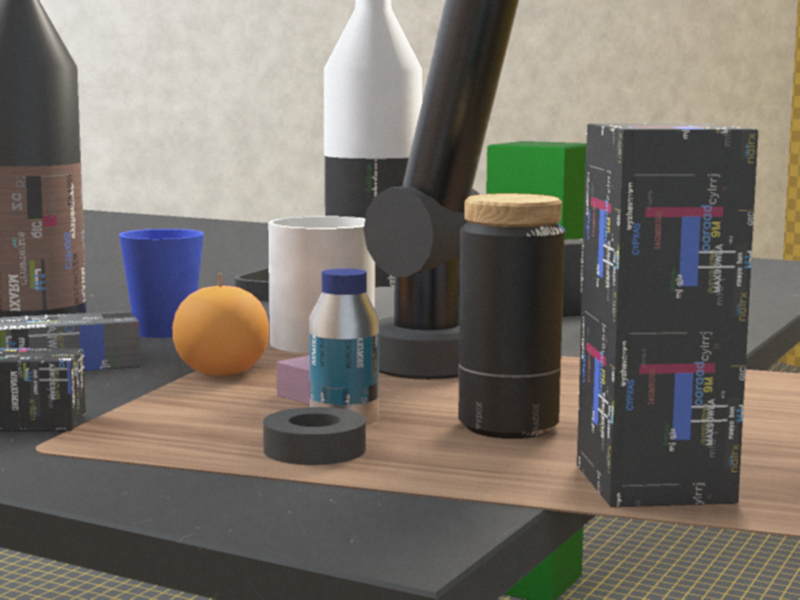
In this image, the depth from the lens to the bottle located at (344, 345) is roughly 835 millimetres.
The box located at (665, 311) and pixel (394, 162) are 506 millimetres apart.
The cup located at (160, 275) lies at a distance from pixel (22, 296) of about 126 millimetres.
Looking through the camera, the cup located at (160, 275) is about 1112 millimetres away.
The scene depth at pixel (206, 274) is 1483 millimetres.
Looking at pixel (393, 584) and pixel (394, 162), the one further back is pixel (394, 162).
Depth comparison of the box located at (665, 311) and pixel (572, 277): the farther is pixel (572, 277).
